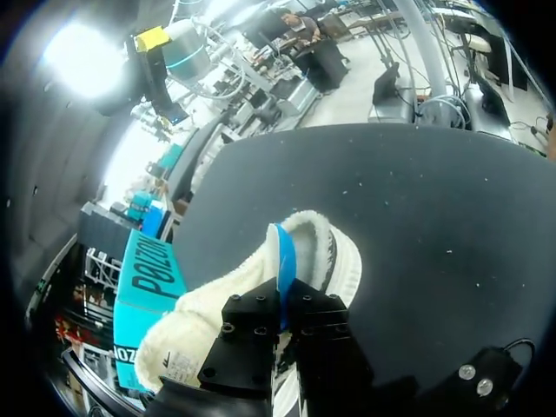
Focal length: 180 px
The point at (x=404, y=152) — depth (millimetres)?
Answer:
153mm
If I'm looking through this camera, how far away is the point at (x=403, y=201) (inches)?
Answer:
5.4in
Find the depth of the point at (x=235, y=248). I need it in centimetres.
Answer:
27.2cm
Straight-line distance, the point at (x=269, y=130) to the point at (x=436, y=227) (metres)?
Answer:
2.115m
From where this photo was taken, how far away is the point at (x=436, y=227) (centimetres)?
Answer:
10.9cm
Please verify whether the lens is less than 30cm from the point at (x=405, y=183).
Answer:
yes
